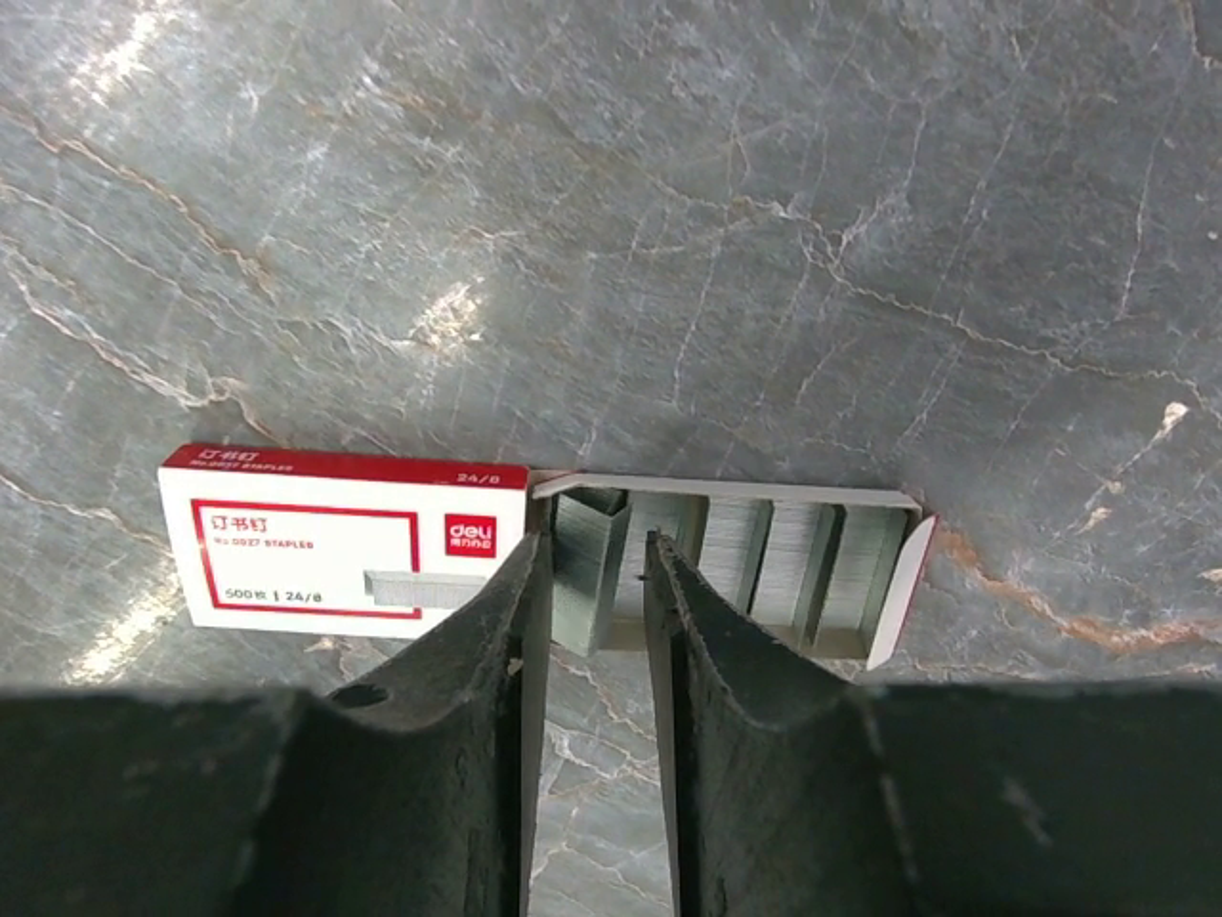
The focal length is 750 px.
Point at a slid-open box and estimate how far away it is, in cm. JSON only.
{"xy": [312, 543], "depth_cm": 14.6}
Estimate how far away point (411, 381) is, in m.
0.142
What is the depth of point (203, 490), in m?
0.141
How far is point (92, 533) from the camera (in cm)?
15.7
